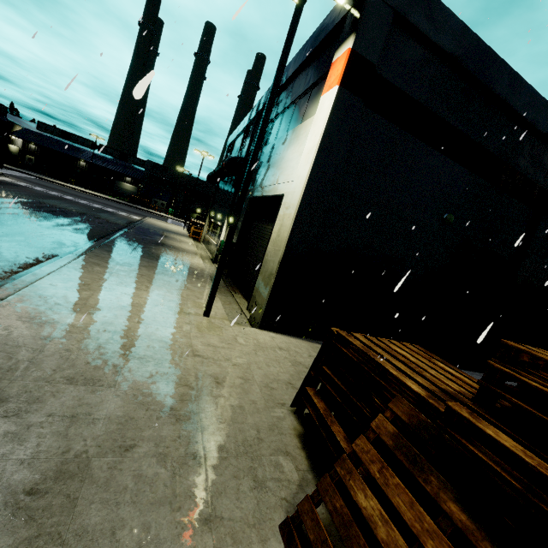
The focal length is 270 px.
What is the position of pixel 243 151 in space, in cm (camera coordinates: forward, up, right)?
(1988, 891, -220)

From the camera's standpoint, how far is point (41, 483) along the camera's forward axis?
2.64 meters

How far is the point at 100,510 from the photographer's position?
2574 millimetres

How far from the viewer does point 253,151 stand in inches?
297

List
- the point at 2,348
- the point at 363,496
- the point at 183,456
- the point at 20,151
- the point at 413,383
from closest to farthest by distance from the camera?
the point at 363,496, the point at 413,383, the point at 183,456, the point at 2,348, the point at 20,151

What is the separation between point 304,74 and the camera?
11328mm

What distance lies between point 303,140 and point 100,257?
891 centimetres

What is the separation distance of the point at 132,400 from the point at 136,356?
1241 millimetres

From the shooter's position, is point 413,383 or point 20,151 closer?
point 413,383

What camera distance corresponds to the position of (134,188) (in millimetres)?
67125

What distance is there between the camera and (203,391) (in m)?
4.77

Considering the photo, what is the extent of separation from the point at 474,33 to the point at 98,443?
13.8m

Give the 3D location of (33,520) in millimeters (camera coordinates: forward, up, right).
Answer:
(2352, -2113, -2061)

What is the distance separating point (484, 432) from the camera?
207 centimetres

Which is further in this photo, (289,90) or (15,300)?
(289,90)

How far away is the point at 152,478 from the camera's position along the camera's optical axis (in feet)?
9.93

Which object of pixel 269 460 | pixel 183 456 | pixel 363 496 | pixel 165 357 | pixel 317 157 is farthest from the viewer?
pixel 317 157

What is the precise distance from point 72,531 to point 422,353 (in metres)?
4.95

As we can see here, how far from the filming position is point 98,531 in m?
2.42

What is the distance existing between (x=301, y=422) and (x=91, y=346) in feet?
13.1

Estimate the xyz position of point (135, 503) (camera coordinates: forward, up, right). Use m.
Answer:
(2.72, -2.29, -1.38)

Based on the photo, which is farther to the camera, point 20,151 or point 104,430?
point 20,151

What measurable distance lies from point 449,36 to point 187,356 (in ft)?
38.8
